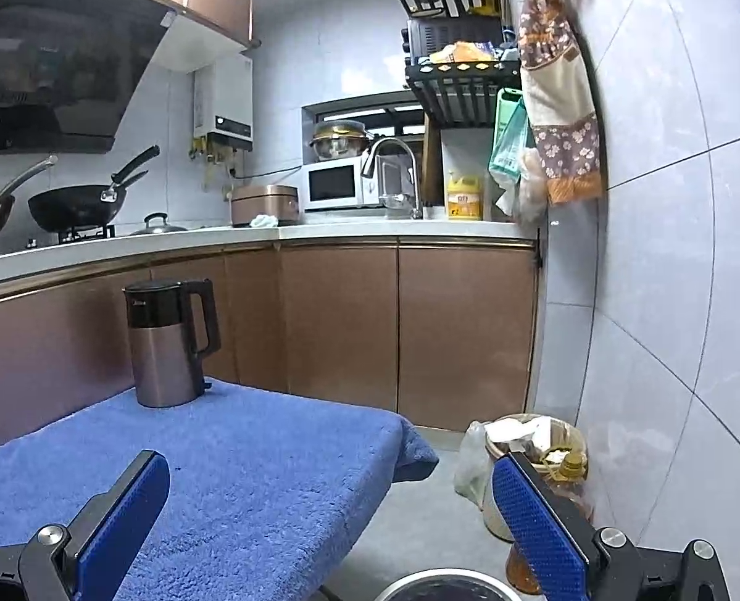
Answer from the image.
Depth estimate for the point at 142,303, please. Report lengths in inches. Roughly is fine. Reply in plain English. Looks like 24 in.
Roughly how far is the point at 487,590 from the point at 289,115 in the actual scene, in inches? Roughly is fine. Reply in plain English. Roughly 82 in in a straight line.
Guess how far the point at 505,55 is from the lens. Report lengths in inches. Roughly is fine. Reply in plain English. Roughly 37 in from the viewpoint.
Please tell me the depth of the point at 423,551 as seen from the camera. Report lengths in inches. Roughly is fine. Reply in plain English. 32 in.
What's the range from the camera to the point at 206,147, in inches? Roughly is fine. Reply in plain English. I'd say 63 in.
From the camera's point of view, how much farther is the point at 289,115 than the point at 487,590, in inches? Roughly is fine. Reply in plain English. 55 in farther.
Is the point at 542,352 more than 81 in from where the picture was taken? Answer yes or no. No.
